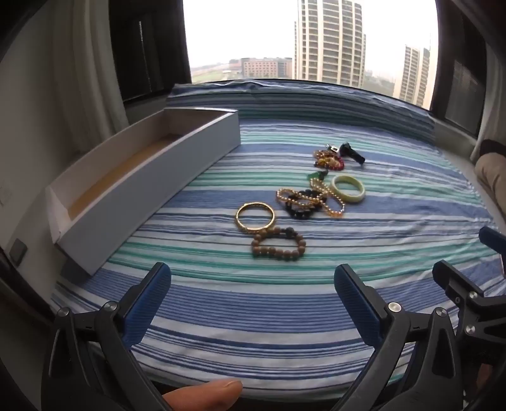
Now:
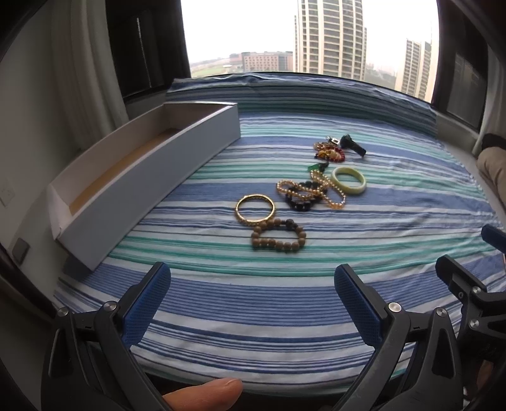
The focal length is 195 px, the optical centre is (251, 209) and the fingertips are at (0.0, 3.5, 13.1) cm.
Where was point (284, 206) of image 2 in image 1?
[284, 215]
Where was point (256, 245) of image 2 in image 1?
[256, 253]
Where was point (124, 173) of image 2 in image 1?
[124, 179]
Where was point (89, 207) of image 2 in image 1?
[89, 212]
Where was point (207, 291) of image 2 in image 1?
[208, 298]
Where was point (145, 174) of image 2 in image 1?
[145, 180]
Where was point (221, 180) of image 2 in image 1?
[221, 187]
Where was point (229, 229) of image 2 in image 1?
[230, 237]
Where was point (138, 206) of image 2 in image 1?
[138, 212]
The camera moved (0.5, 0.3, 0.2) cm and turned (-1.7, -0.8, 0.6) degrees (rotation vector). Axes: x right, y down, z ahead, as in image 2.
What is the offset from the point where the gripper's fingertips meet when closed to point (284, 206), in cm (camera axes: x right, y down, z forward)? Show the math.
In image 1: (284, 215)
Lens distortion: small
With the camera's turn undone = (284, 215) rotated by (1.7, 0.8, -0.6) degrees = (287, 209)
Parallax in x = 287 - 284 = 3 px, too small to triangulate
Estimated depth ≈ 31.2 cm
Right of the camera = (x - centre x) × depth / focal length = (284 - 251) × 31.2 / 195 = 5.3 cm
Down from the camera = (y - centre y) × depth / focal length = (206 - 209) × 31.2 / 195 = -0.5 cm
From the fingertips = (right, down, depth) - fingertips = (5.3, -0.5, 31.2) - (0.0, 3.5, 13.1) = (5.3, -4.0, 18.1) cm
Is that point where the fingertips would close? no
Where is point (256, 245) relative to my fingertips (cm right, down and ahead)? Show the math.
In image 1: (256, 253)
Lens distortion: small
With the camera's turn undone = (256, 253) rotated by (1.7, 0.8, -0.6) degrees = (259, 247)
Parallax in x = 259 - 256 = 3 px, too small to triangulate
Estimated depth ≈ 26.3 cm
Right of the camera = (x - centre x) × depth / focal length = (256 - 251) × 26.3 / 195 = 0.7 cm
Down from the camera = (y - centre y) × depth / focal length = (245 - 209) × 26.3 / 195 = 4.9 cm
From the fingertips = (right, down, depth) - fingertips = (0.7, 4.9, 26.3) - (0.0, 3.5, 13.1) = (0.7, 1.4, 13.2) cm
Is that point where the fingertips would close? no
